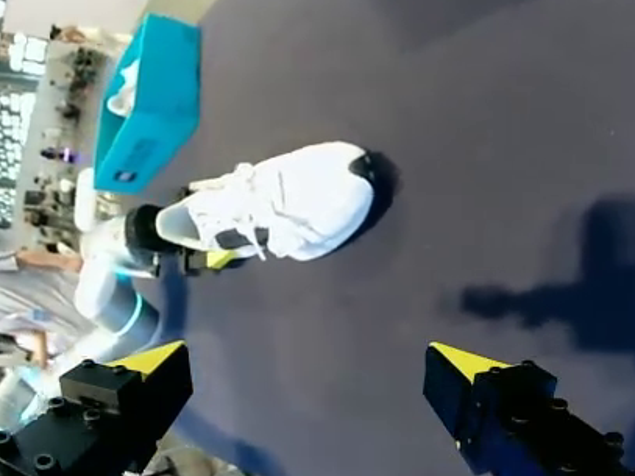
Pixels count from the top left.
Q: Can you estimate how wide the shoe seen at (295, 205) actually is, in mm? Just the number.
A: 97
Q: Find the depth of the shoe seen at (295, 205). Give it in mm. Just the number.
A: 304
